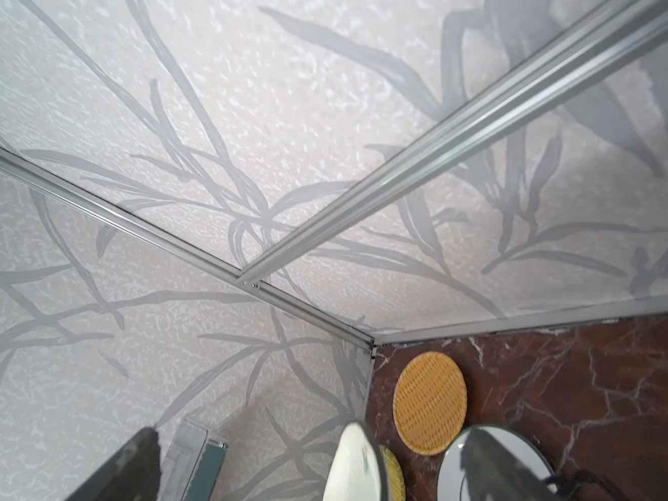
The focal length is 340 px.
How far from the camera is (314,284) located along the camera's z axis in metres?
0.787

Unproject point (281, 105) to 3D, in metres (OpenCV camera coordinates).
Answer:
(-0.062, -0.155, 0.385)

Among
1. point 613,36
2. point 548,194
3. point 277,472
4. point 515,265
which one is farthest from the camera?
point 277,472

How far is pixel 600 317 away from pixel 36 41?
834 millimetres

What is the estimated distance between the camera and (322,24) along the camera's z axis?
0.991 feet

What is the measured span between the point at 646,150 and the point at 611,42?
0.151m

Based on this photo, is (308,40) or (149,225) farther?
(149,225)

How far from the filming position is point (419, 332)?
824 millimetres

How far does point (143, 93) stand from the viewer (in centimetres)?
41.5

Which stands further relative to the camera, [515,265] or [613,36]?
[515,265]

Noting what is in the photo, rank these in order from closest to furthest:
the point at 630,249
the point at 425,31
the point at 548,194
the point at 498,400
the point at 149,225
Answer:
the point at 425,31
the point at 548,194
the point at 630,249
the point at 498,400
the point at 149,225

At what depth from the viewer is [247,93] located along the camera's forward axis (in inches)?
15.04

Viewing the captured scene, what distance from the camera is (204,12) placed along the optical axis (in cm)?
31.4

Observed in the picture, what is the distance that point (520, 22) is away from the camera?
0.893ft

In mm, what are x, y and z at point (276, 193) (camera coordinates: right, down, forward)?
(-94, -84, 528)

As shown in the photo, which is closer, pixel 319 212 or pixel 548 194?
pixel 548 194

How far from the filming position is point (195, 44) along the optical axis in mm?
343

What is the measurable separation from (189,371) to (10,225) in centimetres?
43.3

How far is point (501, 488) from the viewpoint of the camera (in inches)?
3.13

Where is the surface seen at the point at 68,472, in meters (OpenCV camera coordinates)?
(-0.471, 0.365, 0.569)

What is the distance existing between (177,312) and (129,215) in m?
0.222

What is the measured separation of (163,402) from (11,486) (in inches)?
9.75

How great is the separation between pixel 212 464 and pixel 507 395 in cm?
53.3
